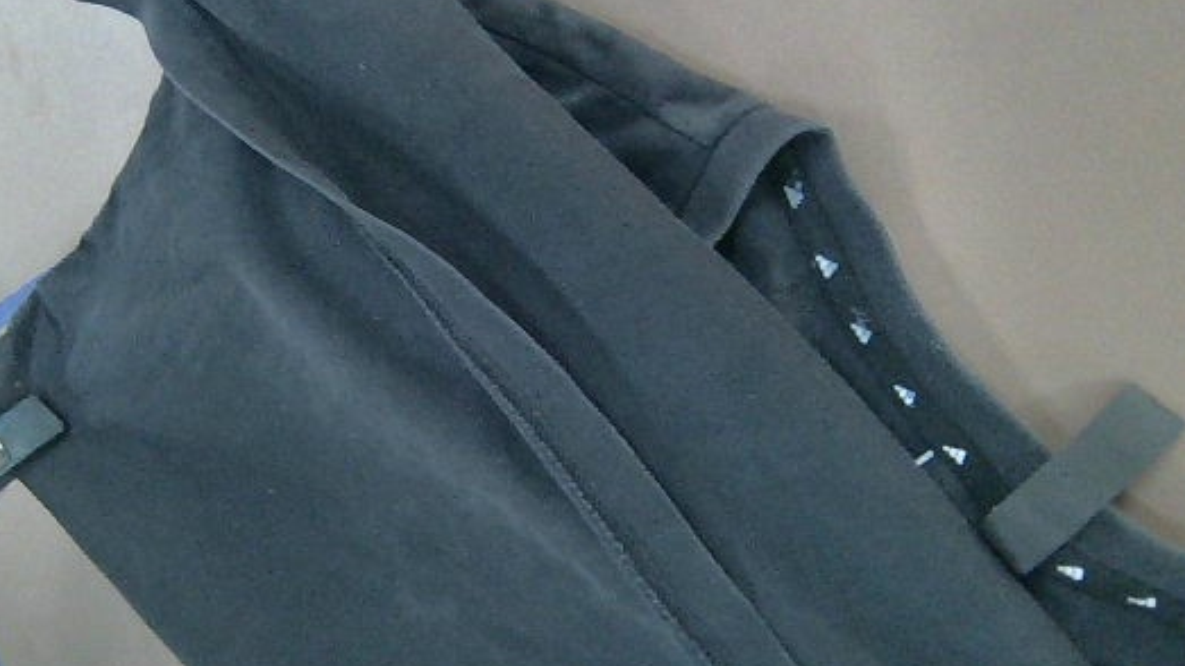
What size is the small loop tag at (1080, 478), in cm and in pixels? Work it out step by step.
True span ≈ 5.2 cm
Opposite edges: (999, 554), (1161, 405)
Span in the image = √((1161 − 999)² + (554 − 405)²) = 220 px
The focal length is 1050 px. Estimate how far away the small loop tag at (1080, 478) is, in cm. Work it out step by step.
Distance = focal length × true span ÷ span in the image = 1050 × 5.2 ÷ 220 = 24.8 cm
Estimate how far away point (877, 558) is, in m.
0.265
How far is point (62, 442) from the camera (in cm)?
44.5
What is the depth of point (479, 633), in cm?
35.7
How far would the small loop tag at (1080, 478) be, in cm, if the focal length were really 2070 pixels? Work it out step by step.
Distance = focal length × true span ÷ span in the image = 2070 × 5.2 ÷ 220 = 48.9 cm
